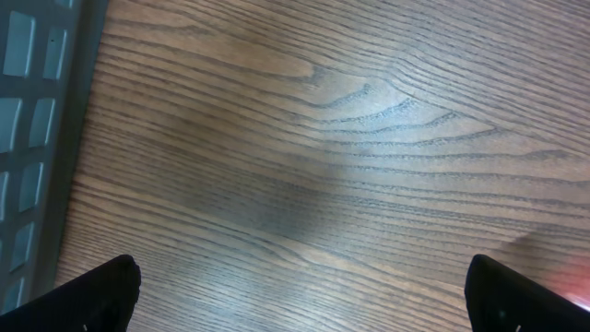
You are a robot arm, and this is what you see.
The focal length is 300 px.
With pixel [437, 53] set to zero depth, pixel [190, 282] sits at 3.0 cm.
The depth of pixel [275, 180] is 21.3 cm.
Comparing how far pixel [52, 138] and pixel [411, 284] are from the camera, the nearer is pixel [52, 138].
